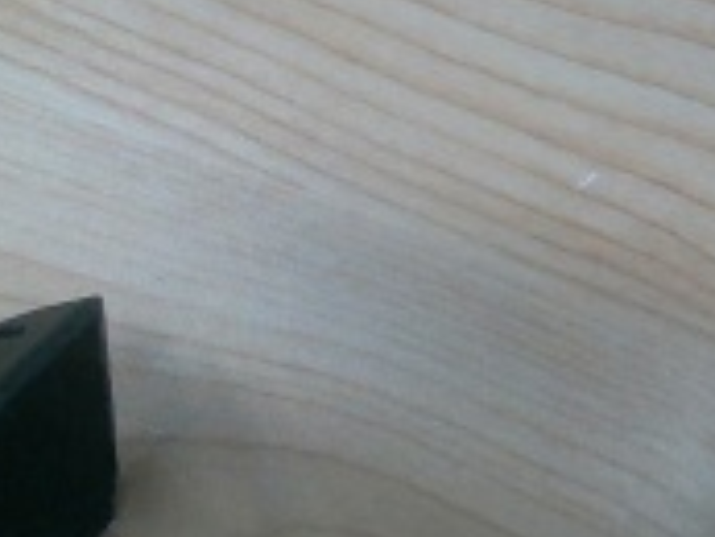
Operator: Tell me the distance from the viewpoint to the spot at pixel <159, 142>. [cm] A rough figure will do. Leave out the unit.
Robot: 13
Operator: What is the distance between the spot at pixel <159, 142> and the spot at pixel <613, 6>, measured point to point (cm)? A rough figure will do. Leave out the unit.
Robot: 7
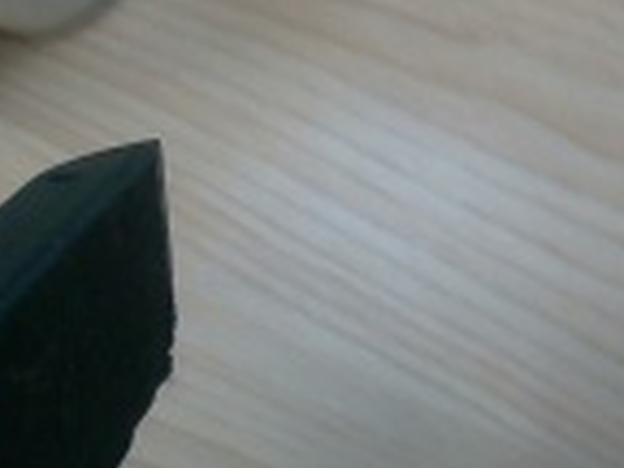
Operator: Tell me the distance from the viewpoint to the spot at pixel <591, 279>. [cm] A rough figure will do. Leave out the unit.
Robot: 19
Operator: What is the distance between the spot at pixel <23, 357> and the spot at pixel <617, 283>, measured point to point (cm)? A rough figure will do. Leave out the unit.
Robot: 14
